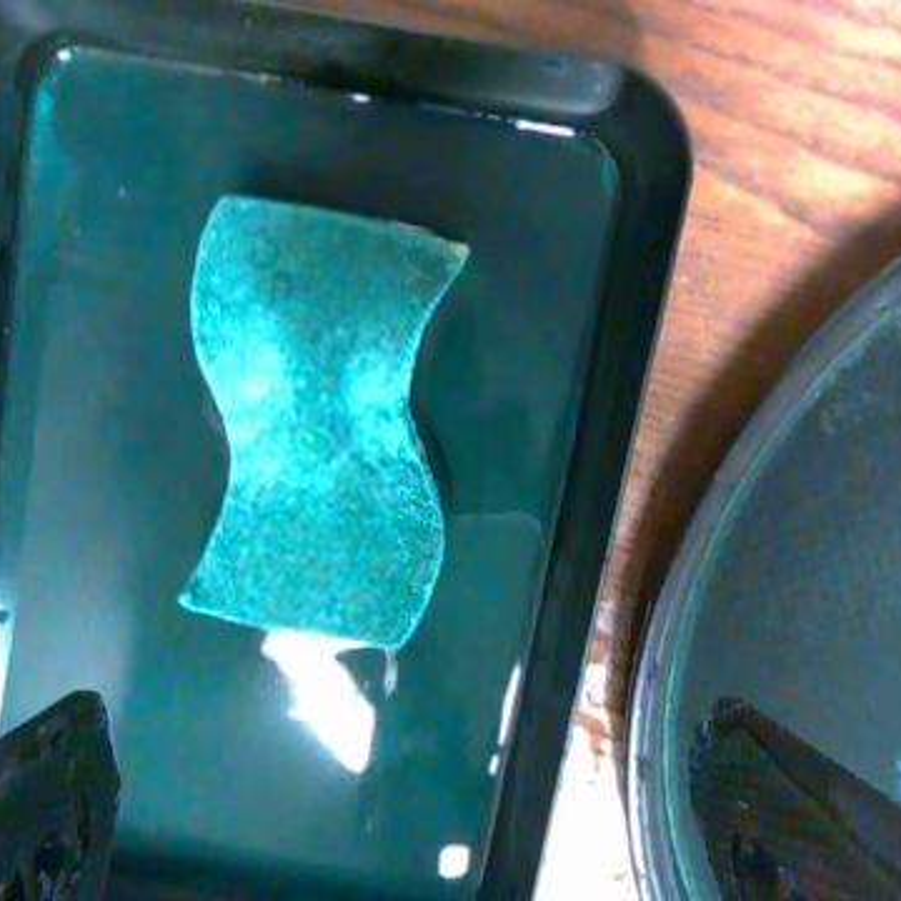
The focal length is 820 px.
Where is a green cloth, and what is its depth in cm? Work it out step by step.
Position in the image: (324, 429)
Opposite edges: (299, 632), (334, 211)
Size in pixels = √((334 − 299)² + (632 − 211)²) = 422 px
Actual size ≈ 11.4 cm
Distance from the camera = focal length × actual size / size in pixels = 820 × 11.4 / 422 = 22.2 cm
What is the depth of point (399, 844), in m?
0.267
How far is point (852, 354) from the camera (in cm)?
23.9
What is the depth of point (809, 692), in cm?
25.6
